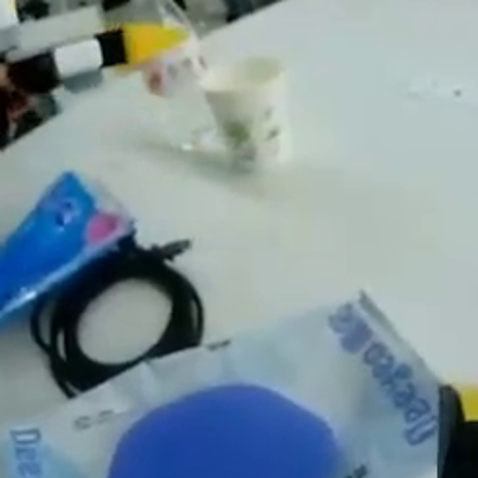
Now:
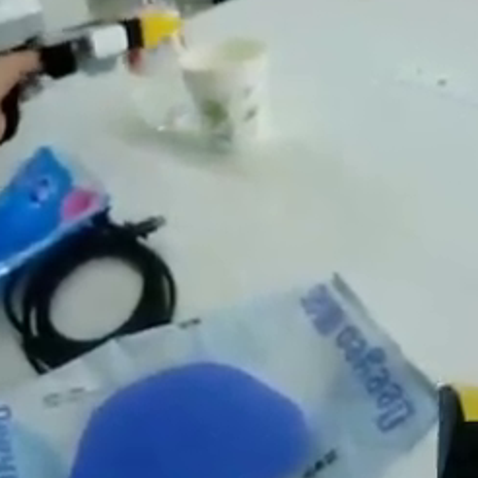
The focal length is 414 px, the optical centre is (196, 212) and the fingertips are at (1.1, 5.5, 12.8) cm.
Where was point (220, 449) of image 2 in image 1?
[251, 468]
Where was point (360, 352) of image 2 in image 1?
[388, 369]
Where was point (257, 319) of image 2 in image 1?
[285, 339]
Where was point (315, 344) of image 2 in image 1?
[343, 362]
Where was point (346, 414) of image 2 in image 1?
[375, 430]
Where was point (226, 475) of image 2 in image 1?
out of view
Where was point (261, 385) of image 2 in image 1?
[290, 404]
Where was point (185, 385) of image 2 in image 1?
[214, 406]
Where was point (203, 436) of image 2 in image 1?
[233, 455]
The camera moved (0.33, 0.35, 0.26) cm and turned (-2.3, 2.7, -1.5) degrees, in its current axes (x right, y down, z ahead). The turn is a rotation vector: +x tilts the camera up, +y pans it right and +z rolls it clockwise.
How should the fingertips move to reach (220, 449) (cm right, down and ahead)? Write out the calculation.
Match in image 1: (251, 468)
Lens distortion: too large to triangulate
Depth by eye ≈ 15.6 cm
Right of the camera ≈ 1.0 cm
Down from the camera ≈ 10.2 cm
Offset = (right, down, depth) − fingertips = (1.0, 10.2, 15.6) − (1.1, 5.5, 12.8) = (-0.1, 4.7, 2.8) cm
Between the fingers? no
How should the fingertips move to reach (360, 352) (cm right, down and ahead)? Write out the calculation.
Match in image 1: (388, 369)
Lens distortion: too large to triangulate
Depth by eye ≈ 16.8 cm
Right of the camera ≈ 7.4 cm
Down from the camera ≈ 6.3 cm
Offset = (right, down, depth) − fingertips = (7.4, 6.3, 16.8) − (1.1, 5.5, 12.8) = (6.3, 0.8, 4.0) cm
Between the fingers? no
